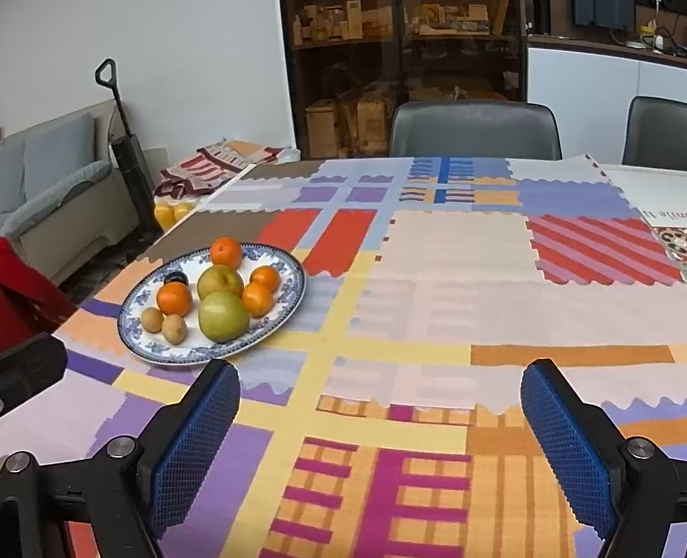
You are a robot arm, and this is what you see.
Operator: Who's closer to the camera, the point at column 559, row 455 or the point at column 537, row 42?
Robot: The point at column 559, row 455.
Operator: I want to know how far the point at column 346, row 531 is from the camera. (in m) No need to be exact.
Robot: About 0.22 metres.
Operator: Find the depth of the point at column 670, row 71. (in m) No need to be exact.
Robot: About 0.87 metres.
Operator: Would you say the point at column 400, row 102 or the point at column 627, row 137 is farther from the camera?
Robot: The point at column 400, row 102.
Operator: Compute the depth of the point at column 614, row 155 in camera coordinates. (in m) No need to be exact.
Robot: About 1.09 metres.
